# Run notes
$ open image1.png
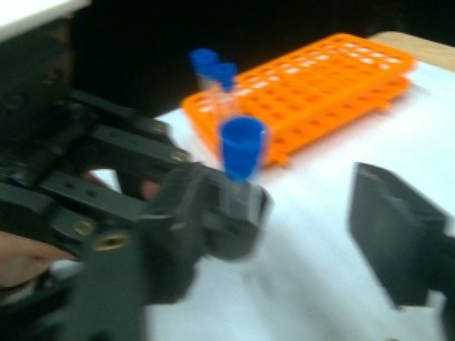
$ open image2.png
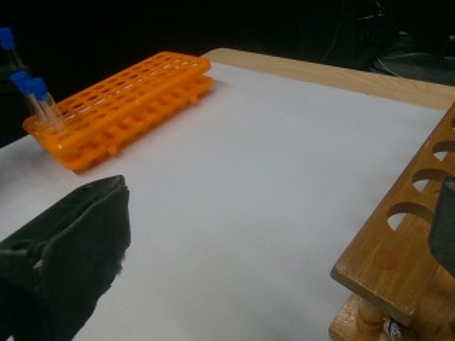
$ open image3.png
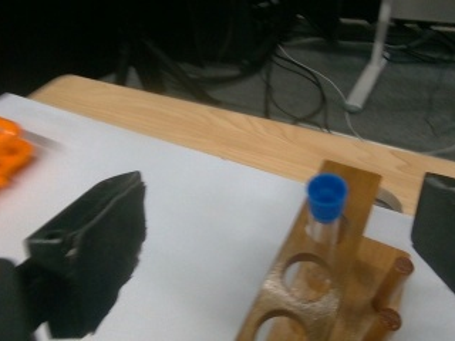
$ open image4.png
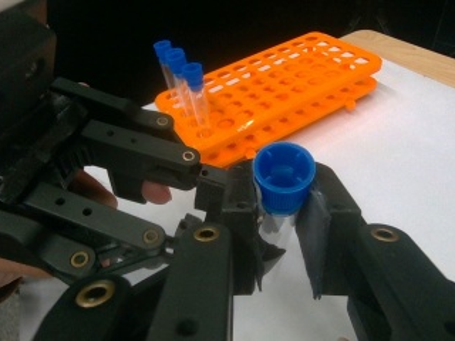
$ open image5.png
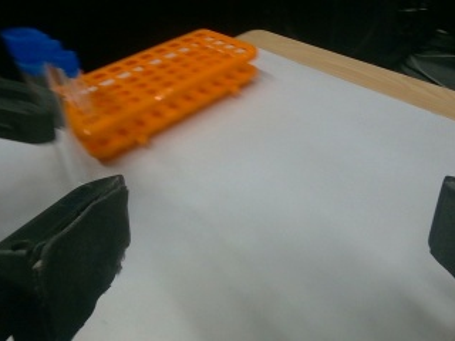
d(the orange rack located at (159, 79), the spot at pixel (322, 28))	127.6 centimeters
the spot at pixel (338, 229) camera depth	24.5 centimeters
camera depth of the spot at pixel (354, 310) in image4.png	7.0 centimeters
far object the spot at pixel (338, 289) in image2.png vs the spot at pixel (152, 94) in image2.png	The spot at pixel (152, 94) in image2.png
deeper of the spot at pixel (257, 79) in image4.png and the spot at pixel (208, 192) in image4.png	The spot at pixel (257, 79) in image4.png
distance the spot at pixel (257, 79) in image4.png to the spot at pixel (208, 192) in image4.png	24.7 centimeters
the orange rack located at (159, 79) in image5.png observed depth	37.5 centimeters
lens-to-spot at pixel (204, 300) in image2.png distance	22.8 centimeters
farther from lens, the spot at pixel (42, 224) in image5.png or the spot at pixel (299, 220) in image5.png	The spot at pixel (299, 220) in image5.png
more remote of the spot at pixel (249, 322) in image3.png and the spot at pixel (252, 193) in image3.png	The spot at pixel (252, 193) in image3.png
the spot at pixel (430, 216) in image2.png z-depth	14.5 centimeters
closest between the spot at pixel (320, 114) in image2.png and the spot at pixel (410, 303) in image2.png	The spot at pixel (410, 303) in image2.png
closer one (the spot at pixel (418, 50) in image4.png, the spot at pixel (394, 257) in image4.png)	The spot at pixel (394, 257) in image4.png
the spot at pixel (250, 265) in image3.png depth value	24.1 centimeters
